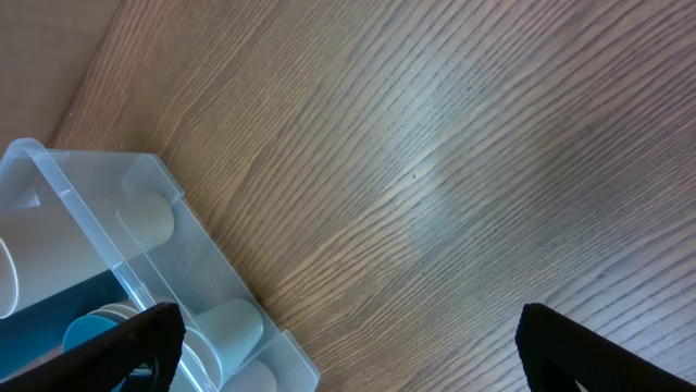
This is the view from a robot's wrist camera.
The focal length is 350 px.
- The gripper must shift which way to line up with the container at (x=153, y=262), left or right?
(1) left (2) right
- (1) left
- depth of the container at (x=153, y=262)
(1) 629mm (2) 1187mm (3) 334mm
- (3) 334mm
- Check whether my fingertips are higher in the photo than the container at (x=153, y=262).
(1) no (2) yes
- (1) no
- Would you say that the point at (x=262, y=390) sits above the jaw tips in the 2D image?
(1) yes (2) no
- (2) no
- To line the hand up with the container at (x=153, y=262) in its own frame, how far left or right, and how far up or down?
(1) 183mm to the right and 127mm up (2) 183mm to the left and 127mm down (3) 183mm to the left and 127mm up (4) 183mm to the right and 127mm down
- (2) 183mm to the left and 127mm down
